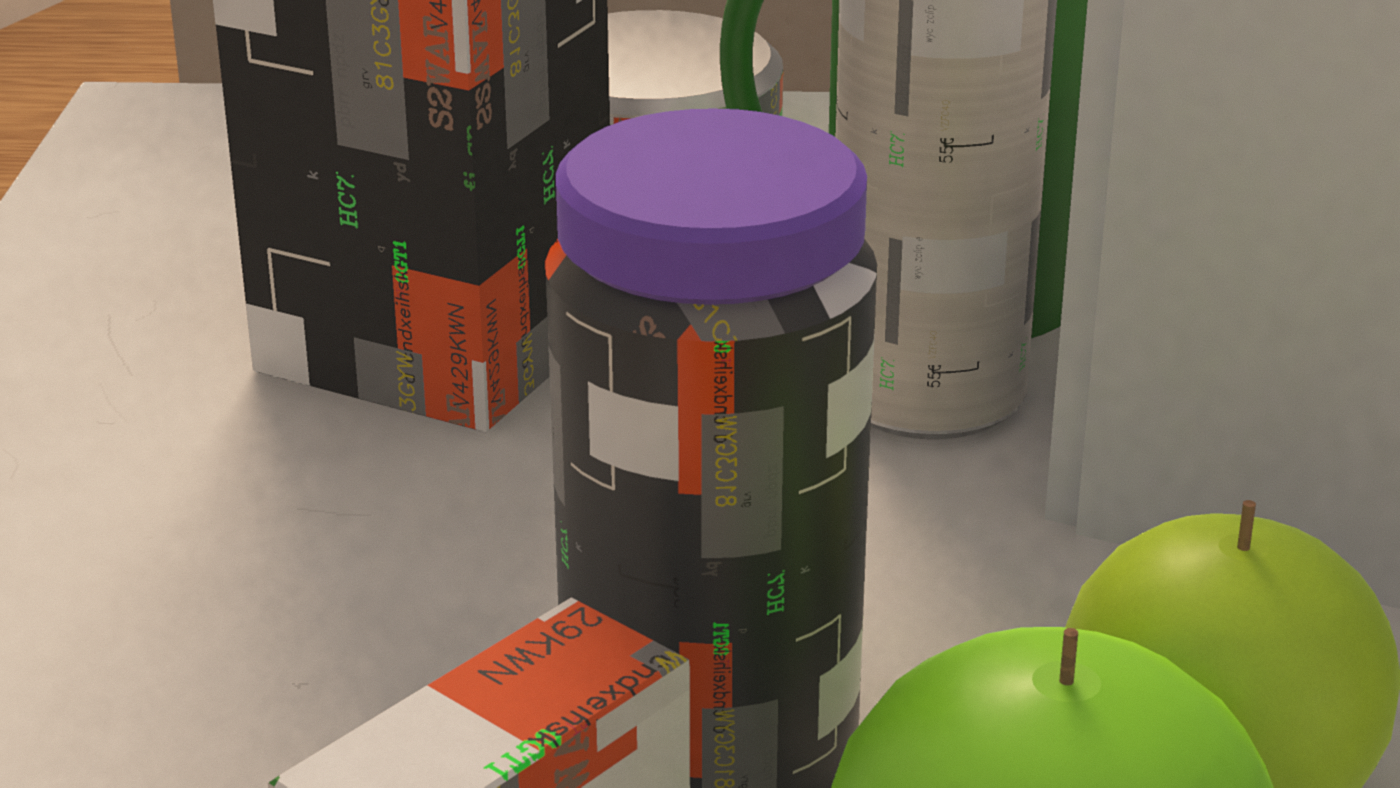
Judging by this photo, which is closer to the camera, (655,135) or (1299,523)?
(655,135)

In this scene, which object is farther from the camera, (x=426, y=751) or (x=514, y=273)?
(x=514, y=273)

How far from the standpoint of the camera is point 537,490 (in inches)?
23.64

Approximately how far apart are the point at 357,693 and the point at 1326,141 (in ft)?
0.796

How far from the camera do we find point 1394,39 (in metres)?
0.494

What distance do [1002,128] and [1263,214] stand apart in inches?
3.06

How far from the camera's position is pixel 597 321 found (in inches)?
16.84

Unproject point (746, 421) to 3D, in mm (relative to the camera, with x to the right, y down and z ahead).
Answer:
(8, 5, 430)

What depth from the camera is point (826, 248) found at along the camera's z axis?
42.4 cm

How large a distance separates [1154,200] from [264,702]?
0.745 feet

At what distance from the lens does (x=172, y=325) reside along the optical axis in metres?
0.678

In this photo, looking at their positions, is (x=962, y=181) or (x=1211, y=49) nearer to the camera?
(x=1211, y=49)

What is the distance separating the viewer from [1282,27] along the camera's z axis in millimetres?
503

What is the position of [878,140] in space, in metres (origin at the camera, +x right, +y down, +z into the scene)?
(0.044, -0.062, 0.583)

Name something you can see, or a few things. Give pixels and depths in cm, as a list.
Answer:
- jar [720,421]: 42.9 cm

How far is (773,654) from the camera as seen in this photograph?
1.501ft

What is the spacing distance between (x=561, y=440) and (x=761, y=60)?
331mm

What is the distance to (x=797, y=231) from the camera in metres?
0.418
